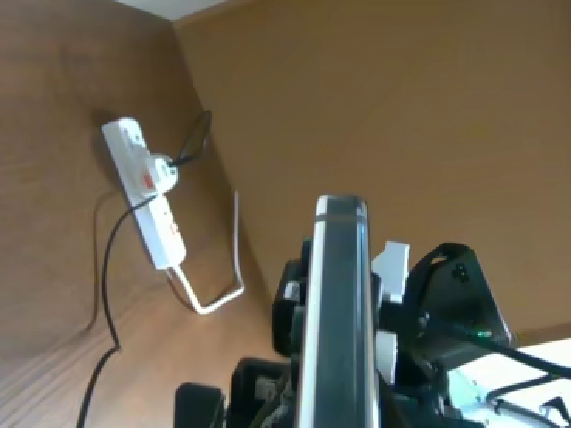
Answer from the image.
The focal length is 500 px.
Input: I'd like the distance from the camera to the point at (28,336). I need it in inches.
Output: 18.3 inches.
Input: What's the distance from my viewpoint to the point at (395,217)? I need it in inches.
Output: 39.6 inches.
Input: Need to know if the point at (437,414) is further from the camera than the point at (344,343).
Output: Yes.
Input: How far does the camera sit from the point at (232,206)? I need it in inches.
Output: 41.7 inches.
